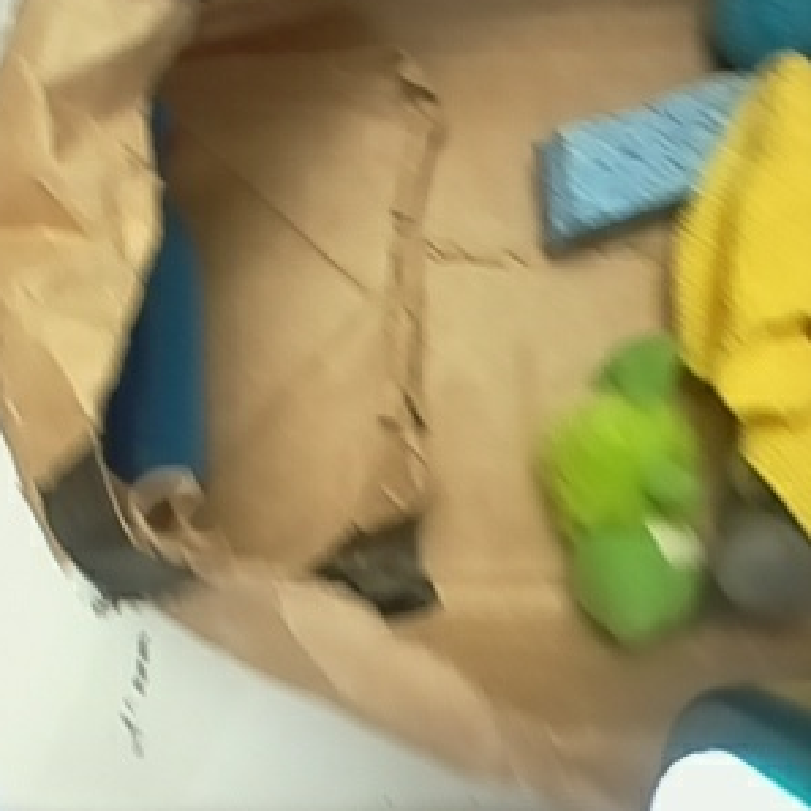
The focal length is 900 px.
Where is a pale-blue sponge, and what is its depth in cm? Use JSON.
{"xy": [621, 167], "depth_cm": 23.4}
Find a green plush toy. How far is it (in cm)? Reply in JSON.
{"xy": [621, 480], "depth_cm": 22.1}
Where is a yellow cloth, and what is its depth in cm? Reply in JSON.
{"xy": [798, 314], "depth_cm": 20.3}
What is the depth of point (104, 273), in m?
0.165
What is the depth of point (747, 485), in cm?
21.8
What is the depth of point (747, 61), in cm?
24.2
